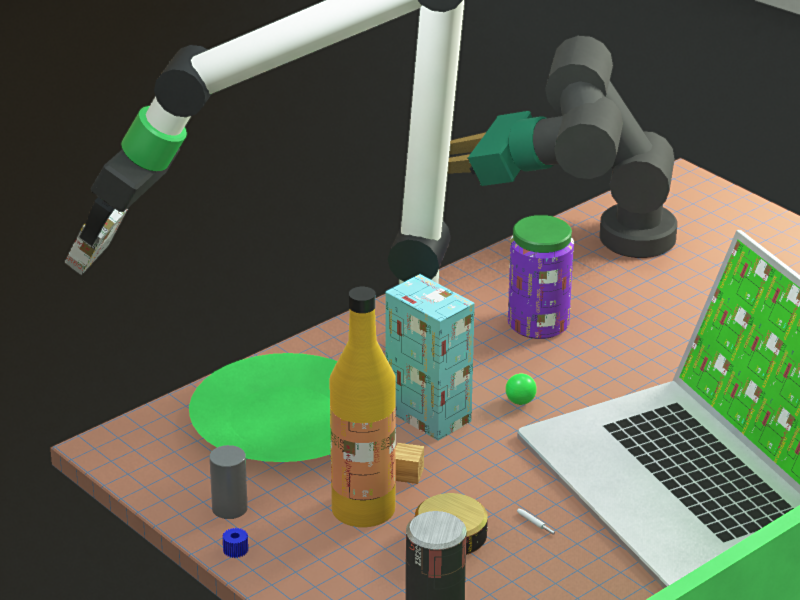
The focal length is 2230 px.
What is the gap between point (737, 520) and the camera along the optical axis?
8.602ft

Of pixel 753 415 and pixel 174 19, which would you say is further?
pixel 174 19

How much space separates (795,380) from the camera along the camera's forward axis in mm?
2689

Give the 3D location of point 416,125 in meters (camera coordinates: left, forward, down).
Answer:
(-0.020, 2.736, -0.214)

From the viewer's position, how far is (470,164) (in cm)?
310.5

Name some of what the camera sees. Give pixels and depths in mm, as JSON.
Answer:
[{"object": "plate", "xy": [267, 407], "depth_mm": 2831}, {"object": "box", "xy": [430, 355], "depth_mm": 2722}]

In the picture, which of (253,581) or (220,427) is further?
(220,427)

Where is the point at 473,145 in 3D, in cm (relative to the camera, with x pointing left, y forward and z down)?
(-10.4, 315.5, -21.9)

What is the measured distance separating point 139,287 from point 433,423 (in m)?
2.042

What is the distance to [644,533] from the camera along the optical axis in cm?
260.2

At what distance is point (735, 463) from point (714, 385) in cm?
12.8

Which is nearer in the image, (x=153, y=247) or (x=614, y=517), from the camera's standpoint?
(x=614, y=517)

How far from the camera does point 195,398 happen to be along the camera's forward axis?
2.817 meters

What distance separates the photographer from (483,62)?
563.9cm

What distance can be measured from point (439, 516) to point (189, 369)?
6.757 feet

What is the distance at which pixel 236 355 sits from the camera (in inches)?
177.00

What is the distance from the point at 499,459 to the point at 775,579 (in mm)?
425

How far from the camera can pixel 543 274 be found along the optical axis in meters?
2.915
